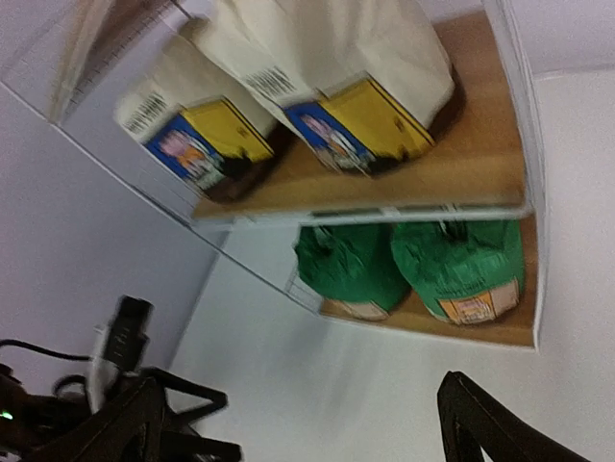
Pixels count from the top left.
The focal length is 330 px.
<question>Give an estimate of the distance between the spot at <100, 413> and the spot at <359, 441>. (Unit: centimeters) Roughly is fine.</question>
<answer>33 centimeters</answer>
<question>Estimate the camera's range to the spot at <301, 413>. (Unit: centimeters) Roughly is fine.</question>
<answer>38 centimeters</answer>
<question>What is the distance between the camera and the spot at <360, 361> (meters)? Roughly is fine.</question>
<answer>0.37 meters</answer>
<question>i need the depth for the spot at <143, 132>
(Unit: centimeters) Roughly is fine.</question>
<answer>20 centimeters</answer>
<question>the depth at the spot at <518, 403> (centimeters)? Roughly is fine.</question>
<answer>24 centimeters</answer>
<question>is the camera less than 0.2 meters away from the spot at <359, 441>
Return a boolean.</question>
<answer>false</answer>
